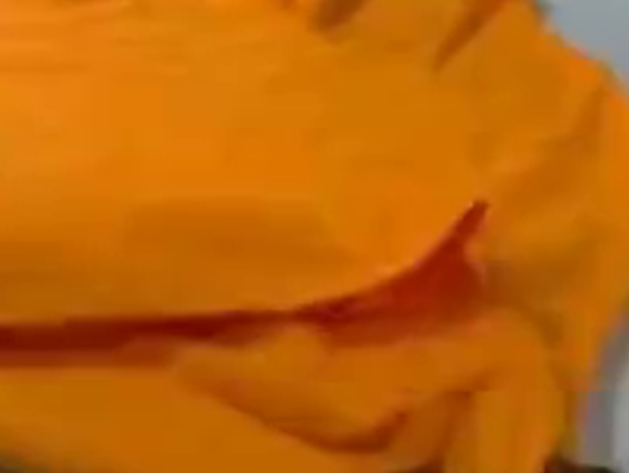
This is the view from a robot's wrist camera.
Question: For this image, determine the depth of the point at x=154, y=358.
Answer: Roughly 11.5 inches

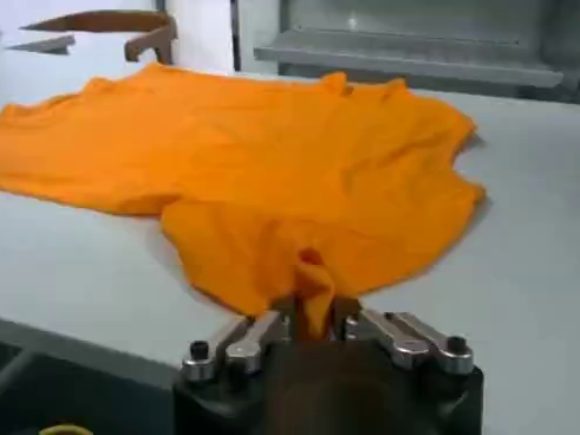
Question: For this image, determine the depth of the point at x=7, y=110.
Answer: Roughly 17.8 inches

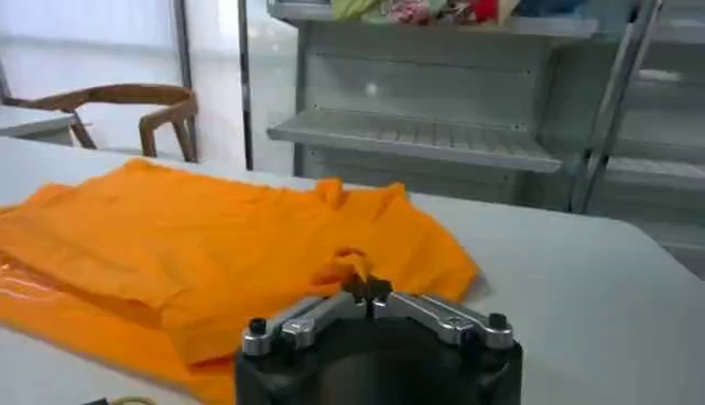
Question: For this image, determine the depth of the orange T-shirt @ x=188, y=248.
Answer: Roughly 15.2 inches

